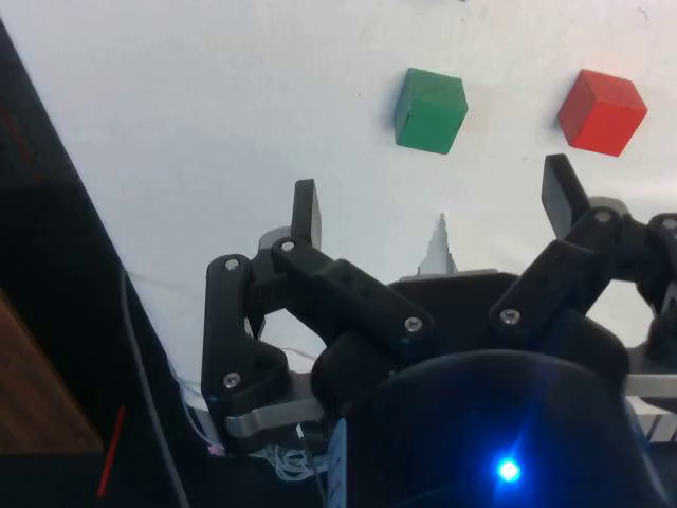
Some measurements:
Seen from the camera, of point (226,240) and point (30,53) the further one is point (226,240).
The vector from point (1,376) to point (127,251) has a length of 39.9 cm.
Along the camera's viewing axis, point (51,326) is 140.9 cm out.
